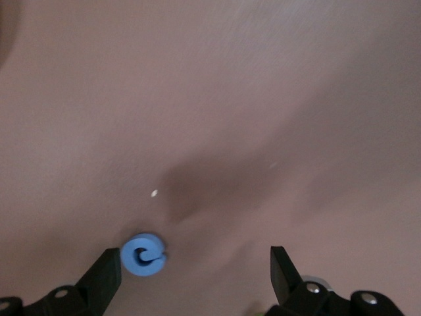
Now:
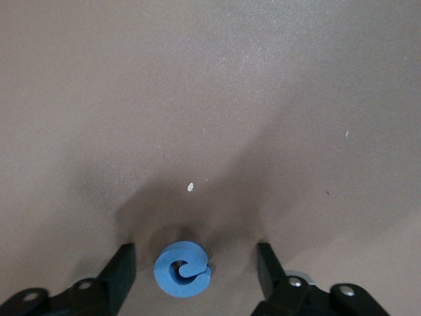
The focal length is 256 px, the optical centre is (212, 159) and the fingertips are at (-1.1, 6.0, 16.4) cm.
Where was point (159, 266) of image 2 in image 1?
[125, 251]
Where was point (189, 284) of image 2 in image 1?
[147, 266]
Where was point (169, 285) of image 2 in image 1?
[132, 265]
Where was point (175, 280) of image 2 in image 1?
[136, 262]
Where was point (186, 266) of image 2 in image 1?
[146, 252]
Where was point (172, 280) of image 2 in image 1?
[134, 262]
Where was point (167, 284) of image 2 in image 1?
[130, 264]
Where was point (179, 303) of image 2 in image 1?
[139, 280]
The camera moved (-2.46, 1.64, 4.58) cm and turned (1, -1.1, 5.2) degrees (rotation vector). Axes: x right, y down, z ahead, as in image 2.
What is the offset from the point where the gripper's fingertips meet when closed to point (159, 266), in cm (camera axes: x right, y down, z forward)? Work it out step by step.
In image 1: (125, 251)
Lens distortion: small
Corrected for the turn = (125, 251) rotated by (-1, 1.1, -5.2) degrees = (139, 263)
Shift in x = 139 - 159 = -20 px
Pixels from centre = 139 - 212 = -73 px
Depth = (focal length × move right - pixels from centre × move ahead) / shift = (256 × (-2.46) - (-73) × 4.58) / (-20) = (-629.76 - (-334.34)) / (-20) = -295.42 / (-20) = 14.8 cm
Right of the camera = (x - centre x) × depth / focal length = (159 - 212) × 14.8 / 256 = -3.1 cm
Down from the camera = (y - centre y) × depth / focal length = (266 - 159) × 14.8 / 256 = 6.2 cm
From the fingertips = (right, down, depth) - fingertips = (-3.1, 6.2, 14.8) - (-1.1, 6.0, 16.4) = (-2.0, 0.2, -1.6) cm
Would the fingertips close on that exact spot? maybe
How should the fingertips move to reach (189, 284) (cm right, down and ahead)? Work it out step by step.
In image 1: (147, 266)
Lens distortion: small
Corrected for the turn = (147, 266) rotated by (-1, 1.1, -5.2) degrees = (162, 276)
Shift in x = 162 - 189 = -27 px
Pixels from centre = 162 - 212 = -50 px
Depth = (focal length × move right - pixels from centre × move ahead) / shift = (256 × (-2.46) - (-50) × 4.58) / (-27) = (-629.76 - (-229)) / (-27) = -400.76 / (-27) = 14.8 cm
Right of the camera = (x - centre x) × depth / focal length = (189 - 212) × 14.8 / 256 = -1.3 cm
Down from the camera = (y - centre y) × depth / focal length = (284 - 159) × 14.8 / 256 = 7.2 cm
From the fingertips = (right, down, depth) - fingertips = (-1.3, 7.2, 14.8) - (-1.1, 6.0, 16.4) = (-0.2, 1.2, -1.6) cm
Would the fingertips close on that exact spot? maybe
